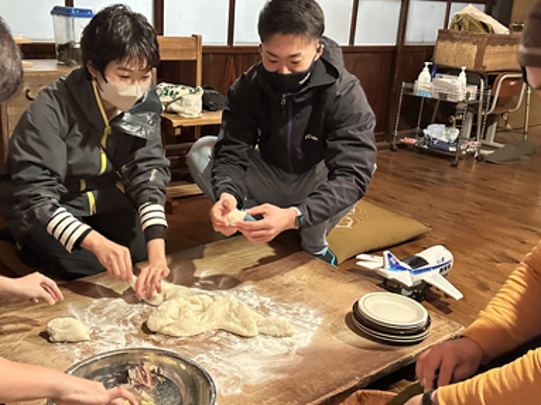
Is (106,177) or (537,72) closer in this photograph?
(537,72)

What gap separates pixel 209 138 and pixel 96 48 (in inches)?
55.7

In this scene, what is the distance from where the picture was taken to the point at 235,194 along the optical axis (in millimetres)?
2297

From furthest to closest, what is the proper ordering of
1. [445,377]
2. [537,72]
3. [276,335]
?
[276,335] → [445,377] → [537,72]

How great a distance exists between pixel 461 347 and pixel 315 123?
1285 millimetres

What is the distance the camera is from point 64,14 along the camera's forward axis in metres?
2.95

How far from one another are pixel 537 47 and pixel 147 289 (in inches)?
45.9

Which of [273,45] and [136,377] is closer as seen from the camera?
[136,377]

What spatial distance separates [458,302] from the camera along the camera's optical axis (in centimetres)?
256

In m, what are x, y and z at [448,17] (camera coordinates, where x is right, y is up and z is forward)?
(1.69, 1.77, 5.73)

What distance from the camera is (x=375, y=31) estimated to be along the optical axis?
16.9ft

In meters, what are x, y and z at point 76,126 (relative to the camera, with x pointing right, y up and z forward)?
(-0.69, 0.27, 2.05)

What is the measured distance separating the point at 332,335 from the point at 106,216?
1.12 m

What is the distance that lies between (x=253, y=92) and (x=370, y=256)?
37.1 inches

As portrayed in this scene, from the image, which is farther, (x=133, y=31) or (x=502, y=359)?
(x=133, y=31)

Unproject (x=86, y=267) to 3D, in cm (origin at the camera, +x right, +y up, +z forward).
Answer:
(-68, -24, 213)

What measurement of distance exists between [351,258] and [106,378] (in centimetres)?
174

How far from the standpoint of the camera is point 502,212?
12.5ft

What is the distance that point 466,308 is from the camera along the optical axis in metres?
2.50

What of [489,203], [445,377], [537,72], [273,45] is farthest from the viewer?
[489,203]

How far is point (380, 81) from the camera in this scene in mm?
5347

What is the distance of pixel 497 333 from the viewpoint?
1412 millimetres

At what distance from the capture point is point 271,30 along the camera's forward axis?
6.77 feet
